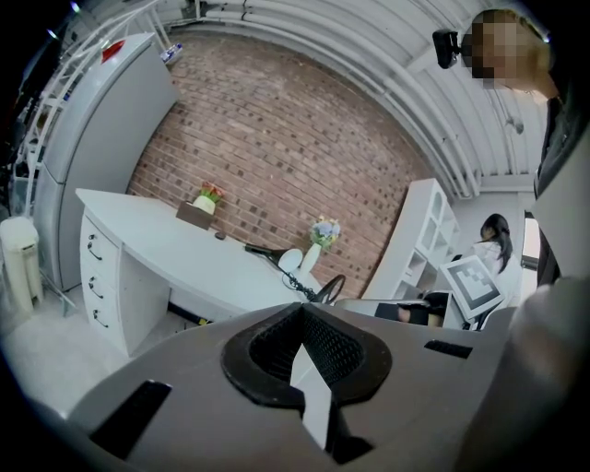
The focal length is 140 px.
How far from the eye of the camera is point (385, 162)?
1058 mm

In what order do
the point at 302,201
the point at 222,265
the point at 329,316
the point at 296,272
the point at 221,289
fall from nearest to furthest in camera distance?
the point at 329,316 < the point at 221,289 < the point at 222,265 < the point at 296,272 < the point at 302,201

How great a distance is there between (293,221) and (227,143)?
0.688m

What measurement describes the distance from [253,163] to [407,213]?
1.289 metres

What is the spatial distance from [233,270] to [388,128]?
5.594 ft

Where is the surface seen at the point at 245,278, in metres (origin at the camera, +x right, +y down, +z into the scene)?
(-0.181, 0.148, 0.449)

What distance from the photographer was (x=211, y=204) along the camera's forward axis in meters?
0.708

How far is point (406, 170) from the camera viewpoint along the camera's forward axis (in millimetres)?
1133

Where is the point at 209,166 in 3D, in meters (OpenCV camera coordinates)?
(-0.566, -0.442, 0.748)

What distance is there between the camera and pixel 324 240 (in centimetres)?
81.2

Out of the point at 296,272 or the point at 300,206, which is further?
the point at 300,206

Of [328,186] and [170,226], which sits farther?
[328,186]

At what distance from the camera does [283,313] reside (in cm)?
8.9

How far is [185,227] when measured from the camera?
0.570 meters

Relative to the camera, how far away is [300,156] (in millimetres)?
880

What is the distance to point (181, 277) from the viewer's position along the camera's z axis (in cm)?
27.8

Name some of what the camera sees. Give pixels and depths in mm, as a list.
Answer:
- lamp [291,260]: 735 mm

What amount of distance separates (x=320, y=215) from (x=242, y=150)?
681mm
